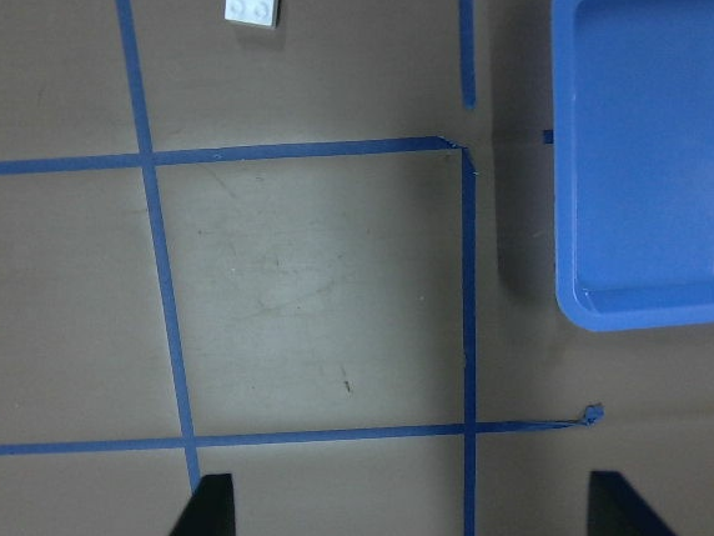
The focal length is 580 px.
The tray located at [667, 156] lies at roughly 43.2 cm from the camera.
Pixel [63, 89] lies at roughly 42.5 cm from the camera.
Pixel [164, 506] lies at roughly 51.6 cm from the camera.
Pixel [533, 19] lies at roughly 40.9 cm from the camera.
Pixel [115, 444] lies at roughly 50.0 cm from the camera.
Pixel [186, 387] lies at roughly 48.6 cm from the camera.
